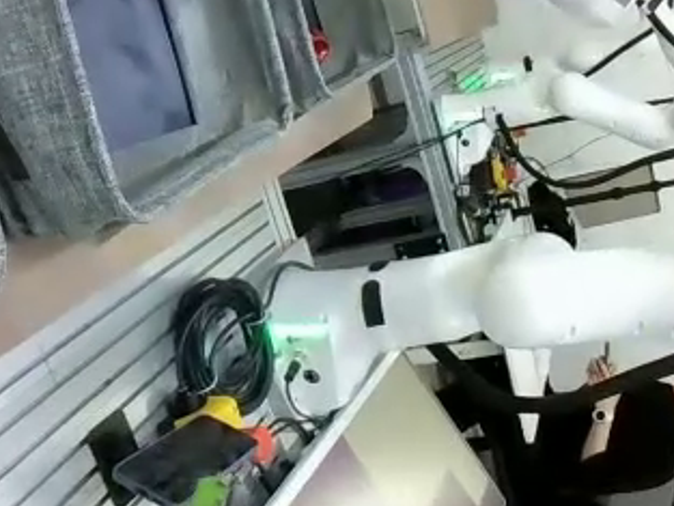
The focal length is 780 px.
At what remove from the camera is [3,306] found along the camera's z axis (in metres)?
0.45

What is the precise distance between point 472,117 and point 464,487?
1.05 m

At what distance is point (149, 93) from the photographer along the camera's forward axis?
2.001 feet

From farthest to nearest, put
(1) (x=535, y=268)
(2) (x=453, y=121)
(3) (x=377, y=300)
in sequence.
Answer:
1. (2) (x=453, y=121)
2. (3) (x=377, y=300)
3. (1) (x=535, y=268)

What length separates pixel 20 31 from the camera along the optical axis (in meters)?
0.40

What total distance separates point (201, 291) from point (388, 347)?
254 mm

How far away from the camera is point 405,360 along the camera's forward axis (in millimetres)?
1276

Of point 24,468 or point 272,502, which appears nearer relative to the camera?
point 24,468

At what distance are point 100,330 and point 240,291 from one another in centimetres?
21.4

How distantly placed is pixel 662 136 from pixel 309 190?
1086mm

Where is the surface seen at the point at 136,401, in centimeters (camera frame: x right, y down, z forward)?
(-20.4, 15.1, 76.7)

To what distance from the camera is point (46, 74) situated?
1.322ft

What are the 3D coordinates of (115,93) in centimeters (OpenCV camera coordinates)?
(-16.8, -12.2, 57.1)

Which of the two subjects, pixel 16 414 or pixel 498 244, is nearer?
pixel 16 414

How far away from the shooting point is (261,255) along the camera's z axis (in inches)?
41.04

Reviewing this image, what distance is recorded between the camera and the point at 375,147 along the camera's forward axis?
201.9 centimetres

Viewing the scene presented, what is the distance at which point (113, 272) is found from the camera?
1.821 ft

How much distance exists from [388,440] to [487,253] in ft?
1.20

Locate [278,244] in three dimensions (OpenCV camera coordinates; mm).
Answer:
(-82, -12, 1101)

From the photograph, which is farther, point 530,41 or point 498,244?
point 530,41

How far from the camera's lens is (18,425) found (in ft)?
2.02

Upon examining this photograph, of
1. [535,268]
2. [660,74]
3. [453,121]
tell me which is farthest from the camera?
[660,74]

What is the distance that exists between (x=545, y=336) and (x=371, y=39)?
42.8 cm
